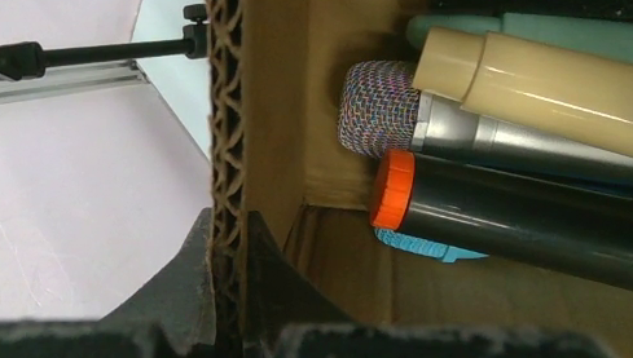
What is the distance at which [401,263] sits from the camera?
25.0cm

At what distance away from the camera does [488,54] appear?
202 mm

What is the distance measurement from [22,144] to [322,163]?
0.513 metres

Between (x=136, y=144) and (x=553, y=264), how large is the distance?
1.979ft

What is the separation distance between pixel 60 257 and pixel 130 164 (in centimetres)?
16.7

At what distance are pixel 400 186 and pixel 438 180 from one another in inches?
0.58

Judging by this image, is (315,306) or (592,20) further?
(592,20)

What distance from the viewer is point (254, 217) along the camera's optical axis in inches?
5.09

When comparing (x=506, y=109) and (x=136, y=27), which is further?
(x=136, y=27)

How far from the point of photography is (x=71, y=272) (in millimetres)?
555

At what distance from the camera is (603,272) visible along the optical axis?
0.214m

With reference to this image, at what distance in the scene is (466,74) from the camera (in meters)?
0.204

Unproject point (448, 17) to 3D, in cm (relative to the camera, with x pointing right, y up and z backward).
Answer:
(5.0, 6.3, -22.0)

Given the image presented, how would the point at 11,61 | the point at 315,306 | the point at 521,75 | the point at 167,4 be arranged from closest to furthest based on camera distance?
the point at 315,306, the point at 521,75, the point at 11,61, the point at 167,4

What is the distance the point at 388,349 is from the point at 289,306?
0.169 feet

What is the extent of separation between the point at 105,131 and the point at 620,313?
625 mm

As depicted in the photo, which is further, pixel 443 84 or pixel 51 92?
pixel 51 92

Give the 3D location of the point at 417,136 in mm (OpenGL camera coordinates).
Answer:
(39, 17, -227)

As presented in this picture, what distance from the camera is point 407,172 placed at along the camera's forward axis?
8.59 inches

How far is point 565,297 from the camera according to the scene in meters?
0.241

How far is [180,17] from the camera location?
2.095ft

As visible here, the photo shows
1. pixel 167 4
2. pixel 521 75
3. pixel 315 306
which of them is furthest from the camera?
pixel 167 4

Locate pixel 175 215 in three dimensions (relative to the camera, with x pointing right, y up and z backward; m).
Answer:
(-0.174, -0.044, -0.670)
